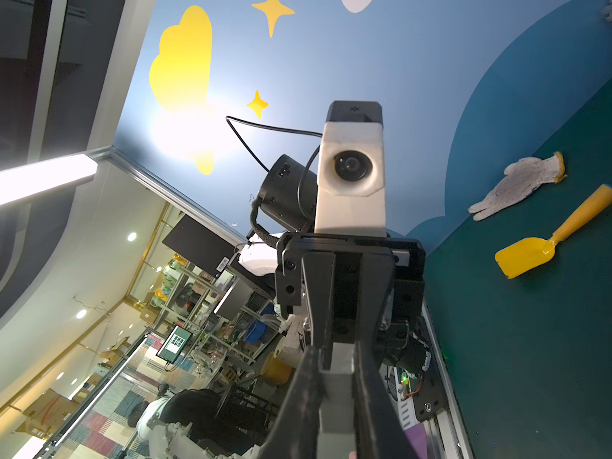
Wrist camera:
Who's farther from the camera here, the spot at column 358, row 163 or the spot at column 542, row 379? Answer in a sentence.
The spot at column 542, row 379 is deeper.
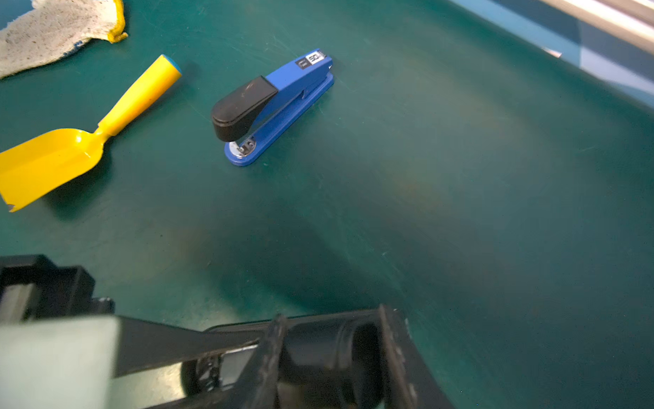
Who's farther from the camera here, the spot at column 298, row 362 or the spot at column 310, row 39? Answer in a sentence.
The spot at column 310, row 39 is deeper.
